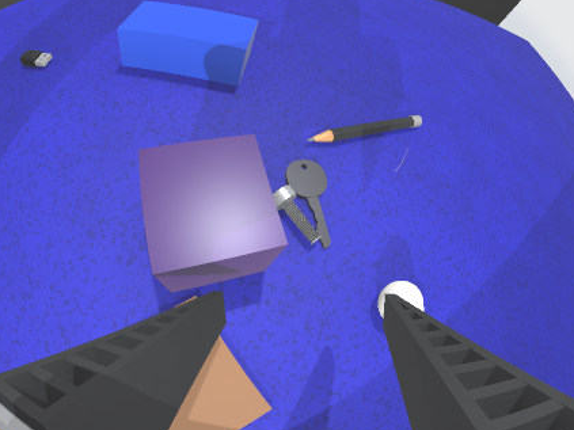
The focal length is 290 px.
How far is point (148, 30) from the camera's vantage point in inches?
6.25

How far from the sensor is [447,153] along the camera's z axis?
0.240m

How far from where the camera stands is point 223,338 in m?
0.140

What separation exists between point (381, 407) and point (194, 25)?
0.279 metres

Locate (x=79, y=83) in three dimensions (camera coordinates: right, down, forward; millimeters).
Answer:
(-163, -96, 170)

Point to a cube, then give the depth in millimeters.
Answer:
[208, 212], 109 millimeters

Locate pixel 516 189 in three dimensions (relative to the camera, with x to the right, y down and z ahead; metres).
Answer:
(0.259, -0.026, 0.259)

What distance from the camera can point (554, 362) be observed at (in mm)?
183

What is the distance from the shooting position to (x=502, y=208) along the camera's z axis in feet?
0.778

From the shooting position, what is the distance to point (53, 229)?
133 millimetres

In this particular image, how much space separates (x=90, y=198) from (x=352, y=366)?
17.9cm

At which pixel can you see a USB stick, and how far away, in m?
(35,59), 0.157 m

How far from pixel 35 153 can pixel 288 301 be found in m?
0.191

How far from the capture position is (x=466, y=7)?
688 mm

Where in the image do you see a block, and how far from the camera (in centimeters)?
(187,41), 16.7 centimeters

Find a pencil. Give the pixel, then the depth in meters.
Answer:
[367, 129], 0.208 meters

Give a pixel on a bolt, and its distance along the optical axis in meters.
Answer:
(293, 212), 0.166 meters

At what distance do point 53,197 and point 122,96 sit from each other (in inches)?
3.35

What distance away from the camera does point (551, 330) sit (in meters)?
0.197

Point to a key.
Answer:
(310, 191)
